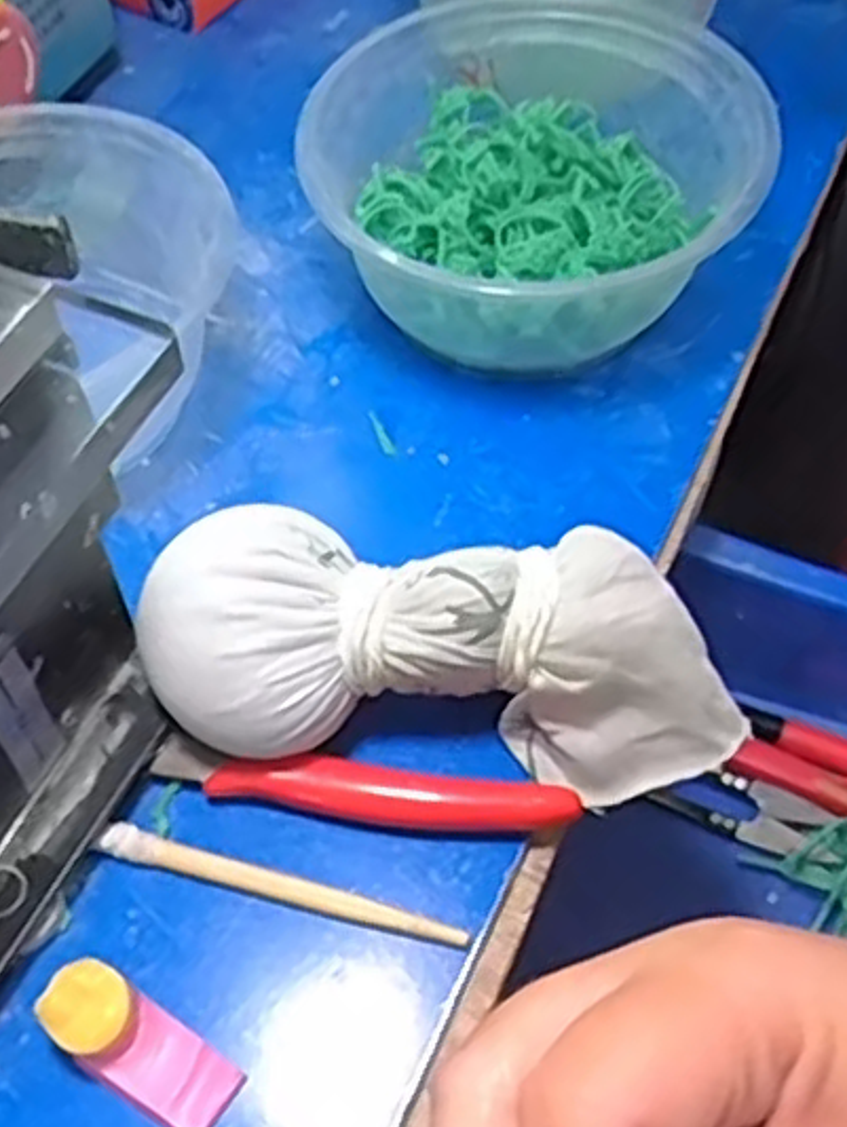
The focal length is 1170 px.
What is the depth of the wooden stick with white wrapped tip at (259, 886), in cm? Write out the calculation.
Opposite edges: (100, 836), (467, 947)
Actual size ≈ 9.4 cm
Size in the image = √((467 − 100)² + (947 − 836)²) = 383 px
Distance = focal length × actual size ÷ size in the image = 1170 × 9.4 ÷ 383 = 28.7 cm
